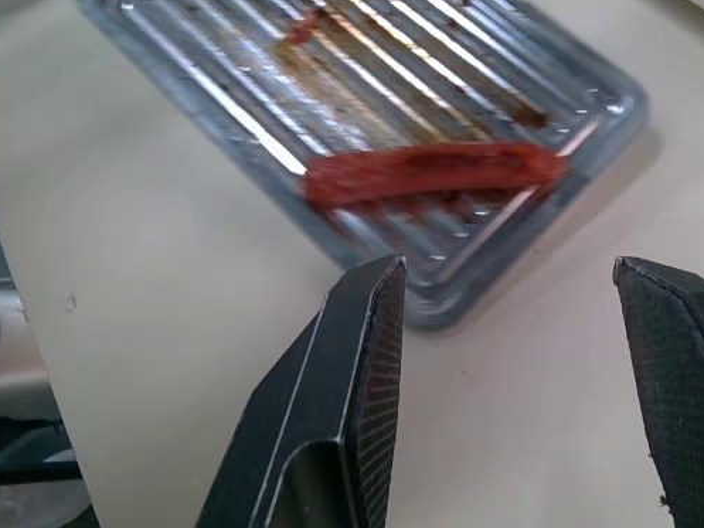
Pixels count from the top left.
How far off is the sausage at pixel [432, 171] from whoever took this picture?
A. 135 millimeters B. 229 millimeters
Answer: B. 229 millimeters
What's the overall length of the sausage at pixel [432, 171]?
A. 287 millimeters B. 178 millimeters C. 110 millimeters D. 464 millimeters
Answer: C. 110 millimeters
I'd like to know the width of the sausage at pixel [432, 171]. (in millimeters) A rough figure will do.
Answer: 20 millimeters.
